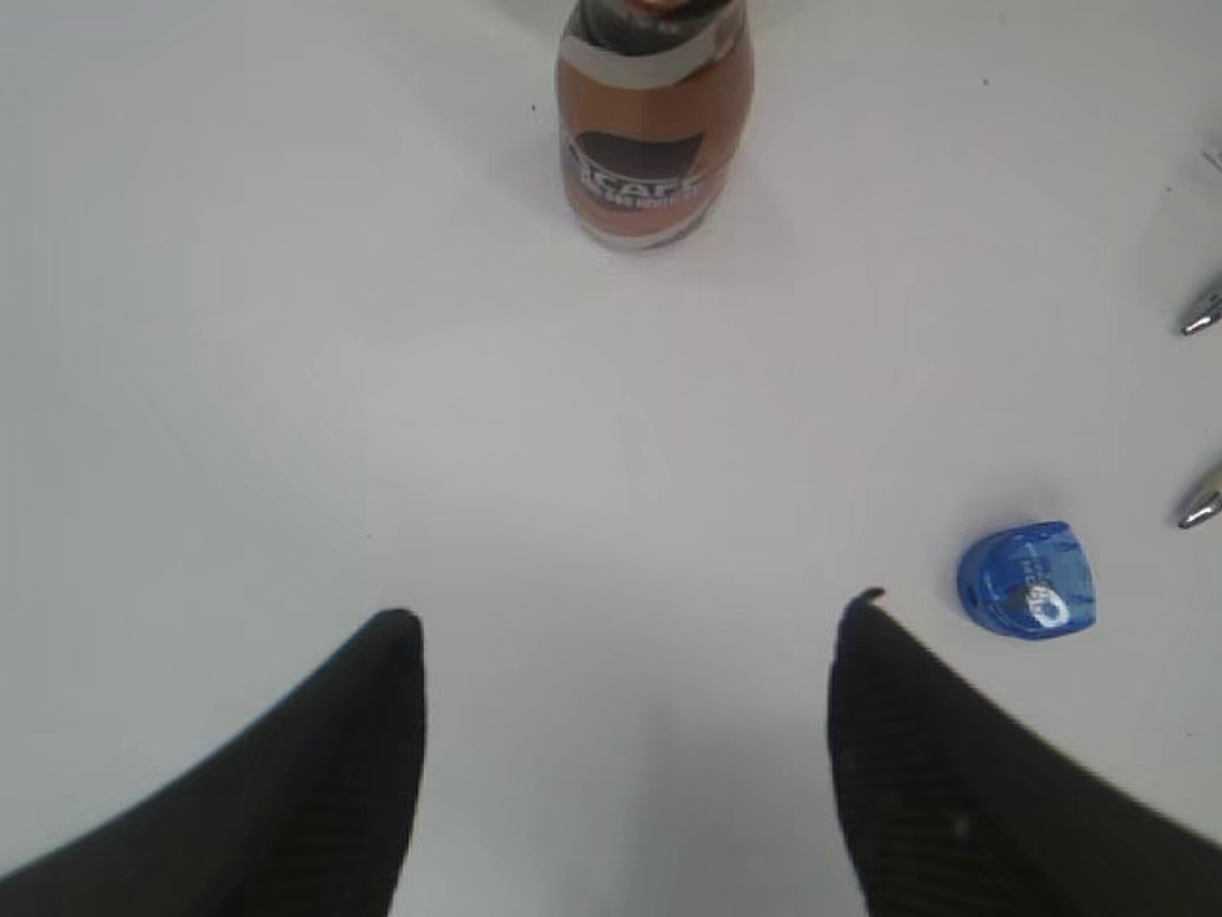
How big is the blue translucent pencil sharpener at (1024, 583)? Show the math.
Actual span ≈ 3.6 cm
Endpoints: (1011, 529), (1039, 638)
Apparent span = sqrt((1039 - 1011)^2 + (638 - 529)^2) = 113 px
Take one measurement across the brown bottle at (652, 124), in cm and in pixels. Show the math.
Actual span ≈ 5.1 cm
Endpoints: (562, 124), (743, 124)
Apparent span = 743 - 562 = 181 px
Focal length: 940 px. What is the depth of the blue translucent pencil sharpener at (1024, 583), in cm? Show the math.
Depth = focal length * actual span / apparent span = 940 * 3.6 / 113 = 29.9 cm
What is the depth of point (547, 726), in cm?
31.8
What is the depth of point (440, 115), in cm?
34.4
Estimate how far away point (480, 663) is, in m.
0.320
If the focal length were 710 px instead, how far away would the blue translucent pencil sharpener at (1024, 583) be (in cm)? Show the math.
Depth = focal length * actual span / apparent span = 710 * 3.6 / 113 = 22.6 cm
